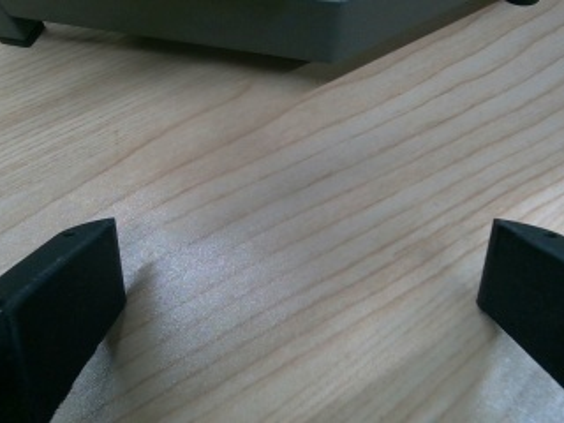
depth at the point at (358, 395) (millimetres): 85
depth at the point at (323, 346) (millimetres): 88
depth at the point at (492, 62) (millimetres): 133
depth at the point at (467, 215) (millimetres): 107
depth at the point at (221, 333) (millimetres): 86
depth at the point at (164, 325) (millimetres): 85
